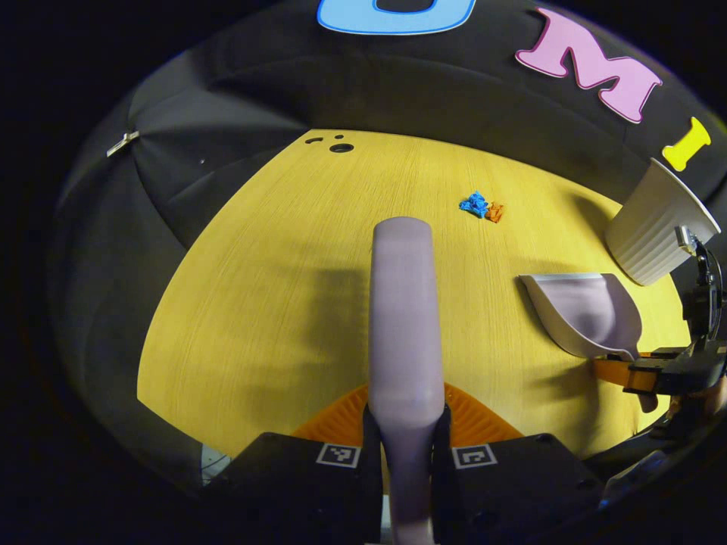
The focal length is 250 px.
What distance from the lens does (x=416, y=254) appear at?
0.13 m

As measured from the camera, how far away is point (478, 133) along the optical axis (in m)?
0.44

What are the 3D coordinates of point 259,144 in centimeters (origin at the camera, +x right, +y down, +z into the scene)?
(-29.5, -38.2, 52.1)

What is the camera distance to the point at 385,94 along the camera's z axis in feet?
1.29

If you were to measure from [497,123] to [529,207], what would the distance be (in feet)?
0.82

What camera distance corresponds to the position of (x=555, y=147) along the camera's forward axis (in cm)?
37.6

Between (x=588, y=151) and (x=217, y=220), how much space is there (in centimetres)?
82.1

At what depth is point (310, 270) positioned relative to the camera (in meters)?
0.28

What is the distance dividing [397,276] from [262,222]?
28.2cm

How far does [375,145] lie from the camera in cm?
48.0

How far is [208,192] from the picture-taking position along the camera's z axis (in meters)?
0.47

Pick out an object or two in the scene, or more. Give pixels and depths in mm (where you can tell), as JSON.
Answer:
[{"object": "bin", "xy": [657, 228]}, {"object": "orange scrap", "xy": [495, 212], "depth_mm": 337}, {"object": "dustpan", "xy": [586, 313], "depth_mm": 233}, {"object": "yellow desktop", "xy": [276, 303], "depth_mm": 258}, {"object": "pale lilac broom", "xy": [402, 303], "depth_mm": 120}]

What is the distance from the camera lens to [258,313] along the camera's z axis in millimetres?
250

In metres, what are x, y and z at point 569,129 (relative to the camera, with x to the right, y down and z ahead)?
(0.443, -0.386, 0.299)

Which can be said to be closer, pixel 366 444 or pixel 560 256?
pixel 366 444

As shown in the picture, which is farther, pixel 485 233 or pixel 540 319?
pixel 485 233

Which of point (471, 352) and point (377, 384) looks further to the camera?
point (471, 352)

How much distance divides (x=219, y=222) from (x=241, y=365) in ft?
0.84
